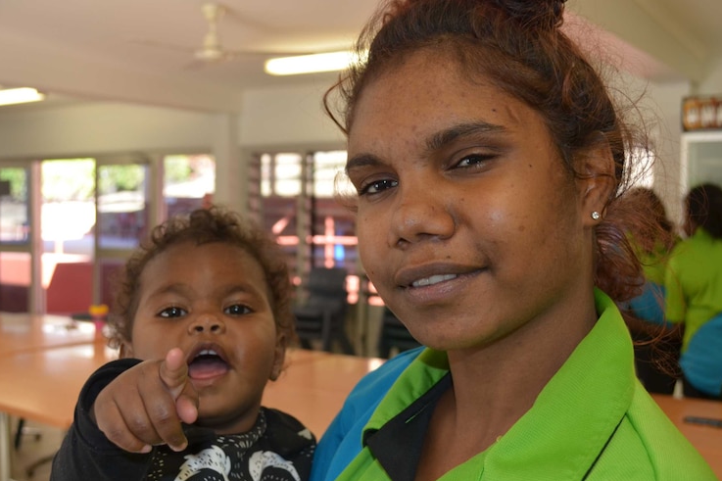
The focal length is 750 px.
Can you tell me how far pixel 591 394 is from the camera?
77 centimetres

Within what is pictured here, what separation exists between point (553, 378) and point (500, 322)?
0.08 metres

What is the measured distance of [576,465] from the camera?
73 cm

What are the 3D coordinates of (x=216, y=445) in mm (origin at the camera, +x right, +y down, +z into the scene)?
(-264, 373, 1359)

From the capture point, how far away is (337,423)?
49.4 inches

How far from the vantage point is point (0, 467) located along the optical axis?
3720 mm

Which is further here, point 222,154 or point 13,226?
point 13,226

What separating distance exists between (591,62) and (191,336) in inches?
33.3

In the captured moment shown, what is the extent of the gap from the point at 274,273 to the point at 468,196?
3.33 ft

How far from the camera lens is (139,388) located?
0.98 meters

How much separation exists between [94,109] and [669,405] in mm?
8214

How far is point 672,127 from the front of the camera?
626 centimetres

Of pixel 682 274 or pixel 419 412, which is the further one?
pixel 682 274

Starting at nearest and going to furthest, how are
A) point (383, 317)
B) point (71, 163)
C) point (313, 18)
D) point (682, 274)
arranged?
point (682, 274) → point (313, 18) → point (383, 317) → point (71, 163)

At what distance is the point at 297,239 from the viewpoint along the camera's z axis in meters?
8.15

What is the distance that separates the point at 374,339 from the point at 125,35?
380cm

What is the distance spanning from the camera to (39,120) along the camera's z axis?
1001 cm

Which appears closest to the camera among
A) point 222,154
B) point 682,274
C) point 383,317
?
point 682,274

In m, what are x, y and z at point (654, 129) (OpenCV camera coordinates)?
(0.46, -0.17, 1.19)

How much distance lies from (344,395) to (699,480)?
2441 mm

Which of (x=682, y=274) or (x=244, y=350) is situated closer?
(x=244, y=350)

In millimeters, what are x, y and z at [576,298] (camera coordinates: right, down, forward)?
(258, 69, 902)

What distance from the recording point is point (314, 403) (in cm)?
291
